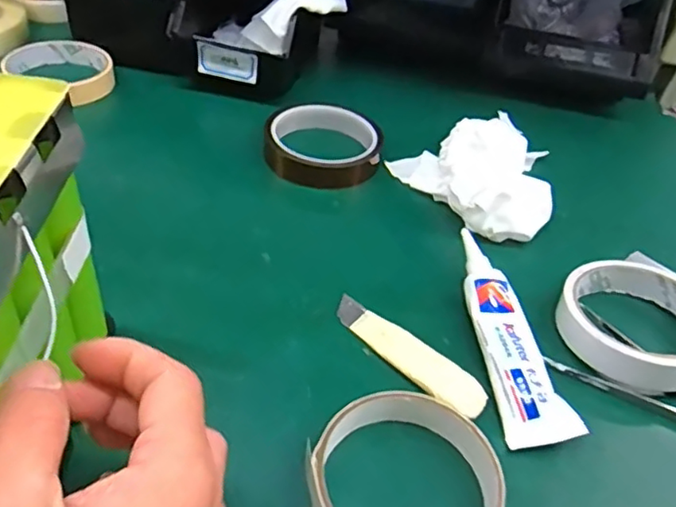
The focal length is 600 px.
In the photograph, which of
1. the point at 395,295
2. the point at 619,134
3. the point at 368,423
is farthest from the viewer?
the point at 619,134

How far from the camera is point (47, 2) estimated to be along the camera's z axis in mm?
596

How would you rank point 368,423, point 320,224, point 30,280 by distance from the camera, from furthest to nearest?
point 320,224 → point 368,423 → point 30,280

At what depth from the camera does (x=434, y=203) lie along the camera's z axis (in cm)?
44.2

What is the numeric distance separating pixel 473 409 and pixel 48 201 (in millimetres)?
221

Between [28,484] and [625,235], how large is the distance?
0.412m

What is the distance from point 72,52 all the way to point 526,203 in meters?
0.414

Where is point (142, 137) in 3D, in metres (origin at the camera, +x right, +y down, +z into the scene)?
(-0.165, -0.098, 0.511)

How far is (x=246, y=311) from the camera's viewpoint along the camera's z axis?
35.3 centimetres

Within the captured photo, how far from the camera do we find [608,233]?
443mm

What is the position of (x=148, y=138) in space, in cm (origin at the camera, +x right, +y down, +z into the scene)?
(-16.0, -9.7, 51.0)

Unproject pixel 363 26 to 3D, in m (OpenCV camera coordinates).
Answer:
(0.026, -0.238, 0.633)

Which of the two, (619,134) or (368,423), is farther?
(619,134)

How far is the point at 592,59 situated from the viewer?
1.772 ft

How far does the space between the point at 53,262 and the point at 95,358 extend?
0.165 feet

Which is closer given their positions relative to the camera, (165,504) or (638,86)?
(165,504)

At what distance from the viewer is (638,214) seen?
1.520 feet

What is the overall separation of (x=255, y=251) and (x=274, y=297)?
0.042 m

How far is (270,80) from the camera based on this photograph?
560mm

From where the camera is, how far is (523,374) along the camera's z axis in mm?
316

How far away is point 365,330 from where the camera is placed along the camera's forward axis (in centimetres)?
34.6

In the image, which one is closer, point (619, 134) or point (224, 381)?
point (224, 381)

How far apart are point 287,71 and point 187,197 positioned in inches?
7.93
